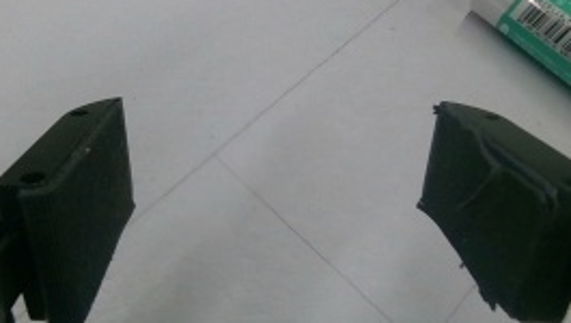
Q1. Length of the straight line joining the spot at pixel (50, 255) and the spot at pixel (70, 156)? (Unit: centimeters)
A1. 1.8 cm

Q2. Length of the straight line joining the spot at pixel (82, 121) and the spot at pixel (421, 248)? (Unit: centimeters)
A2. 11.4 cm

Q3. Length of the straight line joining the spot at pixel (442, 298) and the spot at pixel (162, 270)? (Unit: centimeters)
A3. 8.9 cm

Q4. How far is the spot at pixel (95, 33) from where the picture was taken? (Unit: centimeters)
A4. 18.0 cm

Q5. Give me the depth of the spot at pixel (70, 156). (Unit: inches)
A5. 3.2 in

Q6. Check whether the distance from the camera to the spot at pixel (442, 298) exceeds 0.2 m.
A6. nope

